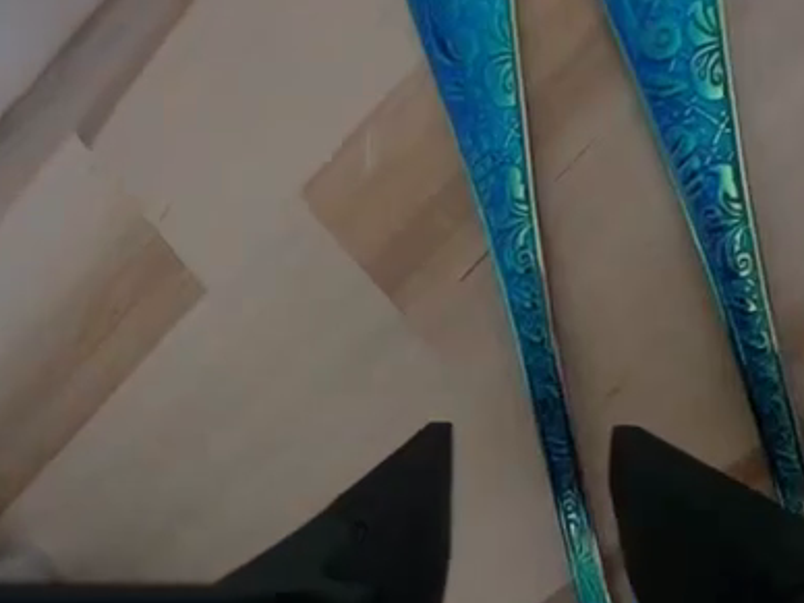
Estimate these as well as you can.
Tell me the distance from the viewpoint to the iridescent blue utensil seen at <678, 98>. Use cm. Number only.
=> 11.2
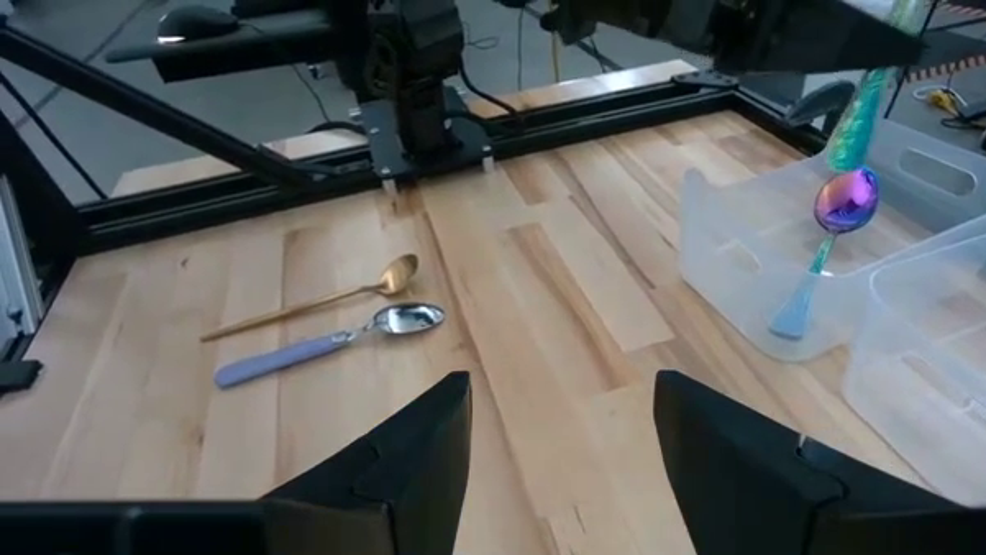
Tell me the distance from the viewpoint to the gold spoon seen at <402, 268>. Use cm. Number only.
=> 42.7
